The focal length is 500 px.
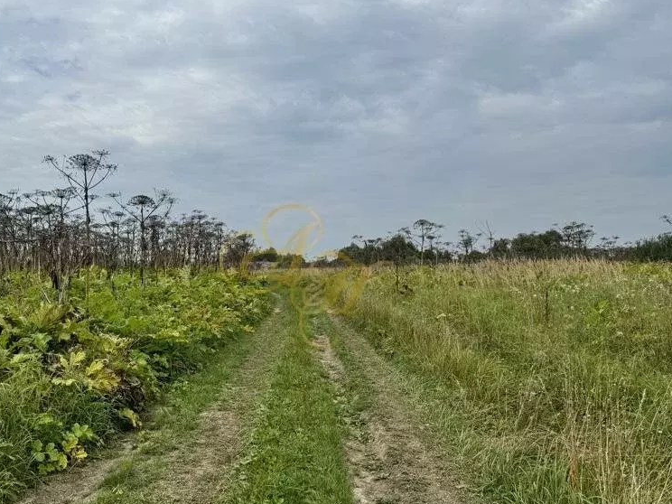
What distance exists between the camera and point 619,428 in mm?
4105

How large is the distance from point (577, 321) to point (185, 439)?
6829 mm

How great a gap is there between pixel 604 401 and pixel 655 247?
36785 millimetres

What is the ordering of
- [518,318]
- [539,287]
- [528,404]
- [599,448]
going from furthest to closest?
[539,287] > [518,318] > [528,404] > [599,448]

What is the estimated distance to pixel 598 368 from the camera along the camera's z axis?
5.76 m

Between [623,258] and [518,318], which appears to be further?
[623,258]

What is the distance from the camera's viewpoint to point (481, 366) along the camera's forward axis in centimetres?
688

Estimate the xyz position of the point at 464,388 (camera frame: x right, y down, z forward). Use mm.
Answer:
(1629, 1754, 6356)

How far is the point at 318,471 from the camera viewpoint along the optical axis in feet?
14.6

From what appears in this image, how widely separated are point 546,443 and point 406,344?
4787 mm

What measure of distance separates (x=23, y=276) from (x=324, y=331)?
1065cm

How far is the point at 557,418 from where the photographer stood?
16.9ft

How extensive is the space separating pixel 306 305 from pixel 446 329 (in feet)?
30.2

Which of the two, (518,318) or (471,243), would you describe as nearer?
(518,318)

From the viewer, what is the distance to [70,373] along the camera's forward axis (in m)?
5.46

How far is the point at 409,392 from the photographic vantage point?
698 cm

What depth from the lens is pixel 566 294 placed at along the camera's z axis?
11.5 m

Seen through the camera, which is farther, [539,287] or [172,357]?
[539,287]

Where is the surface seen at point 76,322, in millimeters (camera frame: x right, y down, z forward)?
(-3668, 995, 6765)

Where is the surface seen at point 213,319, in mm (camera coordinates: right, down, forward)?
(-2745, 1520, 10905)

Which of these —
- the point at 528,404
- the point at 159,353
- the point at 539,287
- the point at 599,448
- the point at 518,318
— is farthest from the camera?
the point at 539,287

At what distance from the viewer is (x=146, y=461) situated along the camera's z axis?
15.9ft

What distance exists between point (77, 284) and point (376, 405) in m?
8.84
